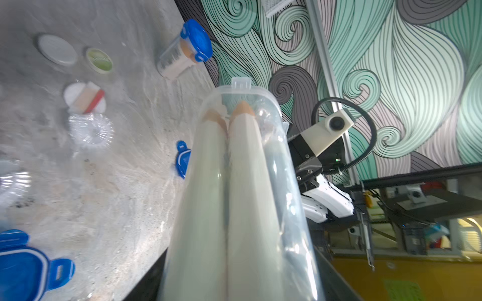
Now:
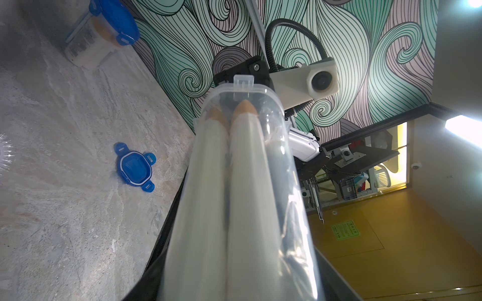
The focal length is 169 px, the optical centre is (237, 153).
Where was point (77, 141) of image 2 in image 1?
[153, 134]
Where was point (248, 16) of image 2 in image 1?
[312, 37]
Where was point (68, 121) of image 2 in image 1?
[150, 118]
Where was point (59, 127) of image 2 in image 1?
[144, 121]
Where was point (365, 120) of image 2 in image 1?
[449, 158]
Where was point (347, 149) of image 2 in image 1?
[418, 189]
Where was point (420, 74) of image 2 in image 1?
out of view
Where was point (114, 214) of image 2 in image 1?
[167, 200]
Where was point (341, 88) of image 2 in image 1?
[416, 117]
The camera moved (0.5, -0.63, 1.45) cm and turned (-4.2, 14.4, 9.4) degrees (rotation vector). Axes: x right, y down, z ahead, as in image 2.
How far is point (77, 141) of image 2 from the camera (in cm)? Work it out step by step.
In image 1: (153, 134)
Lens distortion: small
Without the rotation = (153, 134) rotated by (4.2, -14.4, -9.4) degrees = (86, 137)
Shift in x = 86 - 77 = 9 px, too small to triangulate
Depth ~ 32.8 cm
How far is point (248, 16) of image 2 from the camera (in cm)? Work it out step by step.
In image 1: (312, 37)
Lens distortion: small, but non-square pixels can throw off triangulation
Depth ~ 58.7 cm
